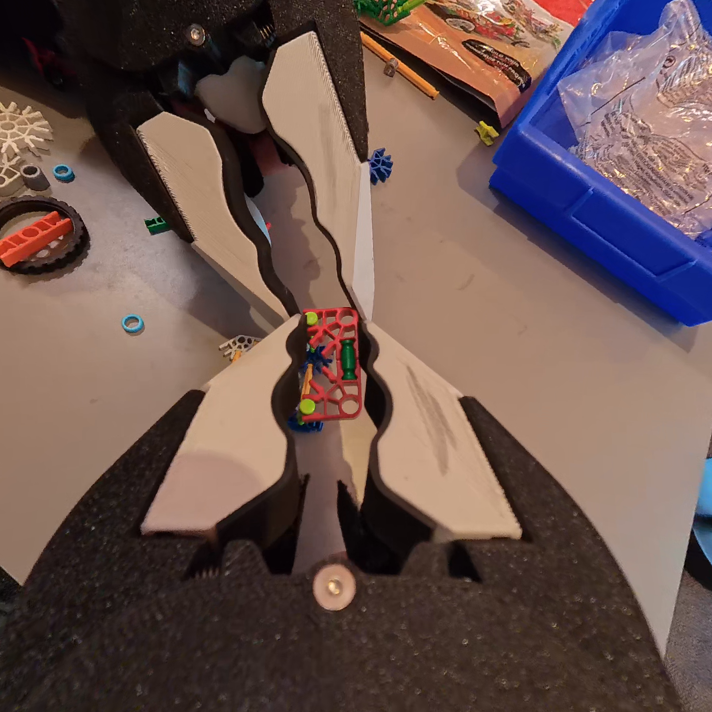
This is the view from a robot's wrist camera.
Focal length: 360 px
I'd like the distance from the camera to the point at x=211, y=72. 12.8 centimetres, roughly.
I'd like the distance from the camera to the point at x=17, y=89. 20.5 centimetres, roughly.
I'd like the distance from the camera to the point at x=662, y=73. 29.3 centimetres, roughly.
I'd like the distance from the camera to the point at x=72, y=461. 14.7 centimetres, roughly.
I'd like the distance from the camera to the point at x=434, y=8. 33.9 centimetres, roughly.
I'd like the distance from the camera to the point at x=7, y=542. 13.1 centimetres, roughly.
